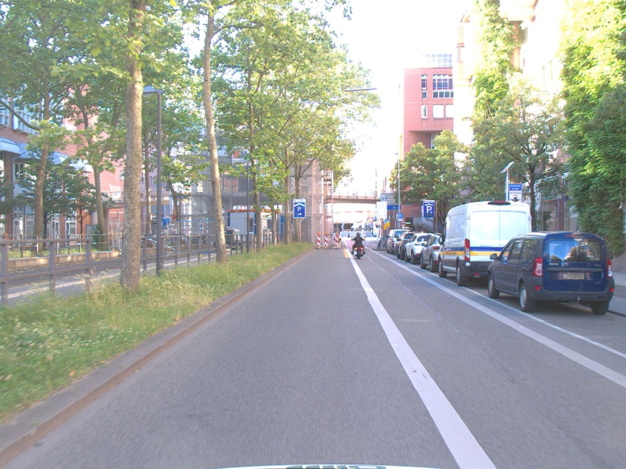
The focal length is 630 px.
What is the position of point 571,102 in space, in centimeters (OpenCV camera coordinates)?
(1105, -538, 2722)

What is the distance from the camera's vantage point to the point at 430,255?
88.5 feet

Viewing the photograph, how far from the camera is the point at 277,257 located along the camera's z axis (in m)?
28.6

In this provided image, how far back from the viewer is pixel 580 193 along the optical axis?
2719 centimetres

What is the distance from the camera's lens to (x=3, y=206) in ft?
156

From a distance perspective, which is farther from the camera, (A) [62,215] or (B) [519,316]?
(A) [62,215]

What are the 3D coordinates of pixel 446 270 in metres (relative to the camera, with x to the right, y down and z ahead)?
(4.89, 1.26, 23.24)

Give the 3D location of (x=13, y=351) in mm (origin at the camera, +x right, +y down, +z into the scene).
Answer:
(-3101, 1160, 6505)

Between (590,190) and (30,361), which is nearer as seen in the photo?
(30,361)

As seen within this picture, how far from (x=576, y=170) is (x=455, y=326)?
1905cm

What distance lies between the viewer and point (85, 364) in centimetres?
640

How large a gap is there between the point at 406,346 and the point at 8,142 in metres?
53.2

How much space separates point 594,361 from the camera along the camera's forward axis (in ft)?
25.4

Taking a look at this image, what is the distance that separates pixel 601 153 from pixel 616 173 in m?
1.01

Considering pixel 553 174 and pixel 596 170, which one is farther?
pixel 553 174

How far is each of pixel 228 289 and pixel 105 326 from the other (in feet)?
21.1

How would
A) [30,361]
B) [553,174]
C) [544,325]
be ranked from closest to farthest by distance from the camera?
[30,361], [544,325], [553,174]

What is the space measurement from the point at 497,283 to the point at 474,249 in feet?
9.40

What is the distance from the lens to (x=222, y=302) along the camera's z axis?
12582 millimetres

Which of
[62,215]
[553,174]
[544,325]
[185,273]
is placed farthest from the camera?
[62,215]

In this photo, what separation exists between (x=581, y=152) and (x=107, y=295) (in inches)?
869

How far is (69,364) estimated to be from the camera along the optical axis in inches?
248

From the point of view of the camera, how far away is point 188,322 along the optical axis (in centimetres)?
974
